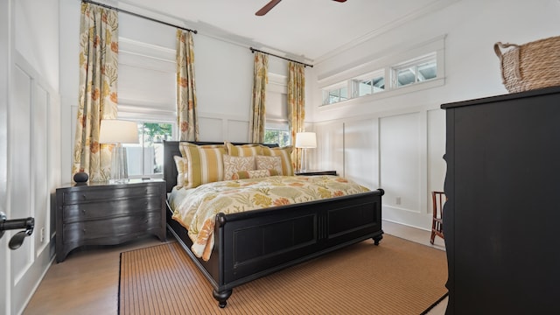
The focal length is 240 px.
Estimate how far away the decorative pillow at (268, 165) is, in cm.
358.8
